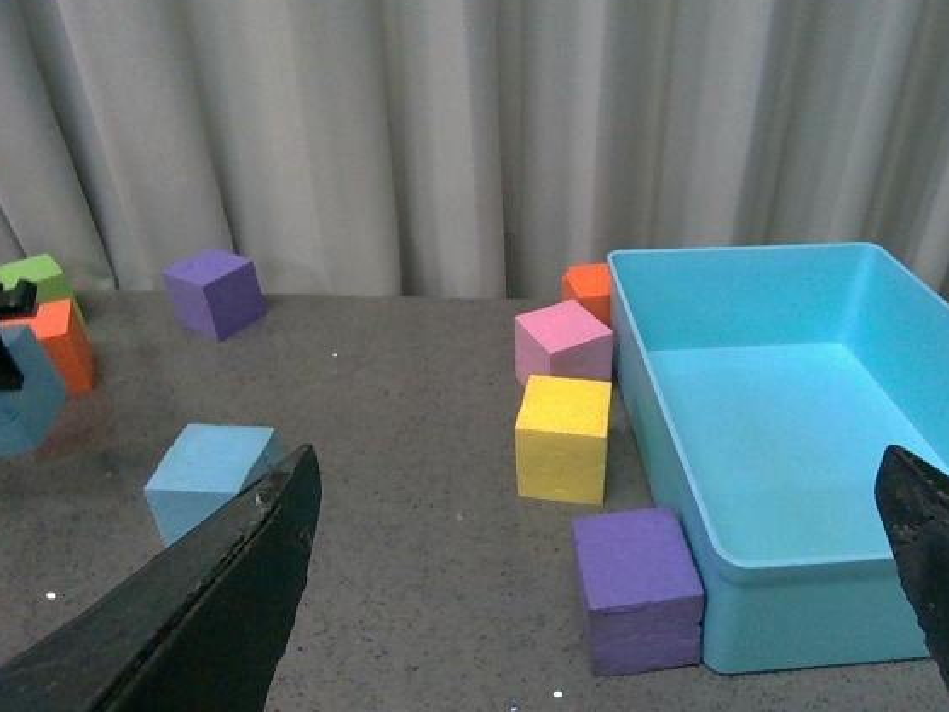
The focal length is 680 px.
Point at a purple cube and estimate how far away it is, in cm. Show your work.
Pixel: (643, 600)
Edge pixels: (631, 512), (653, 668)
Apparent span = sqrt((653 - 631)^2 + (668 - 512)^2) = 158 px
Real span: about 8.1 cm
Distance = focal length * real span / apparent span = 680 * 8.1 / 158 = 34.9 cm
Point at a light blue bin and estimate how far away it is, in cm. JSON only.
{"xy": [776, 363], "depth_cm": 60.5}
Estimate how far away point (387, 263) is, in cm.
71.9
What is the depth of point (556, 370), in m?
0.528
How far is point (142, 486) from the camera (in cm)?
48.6
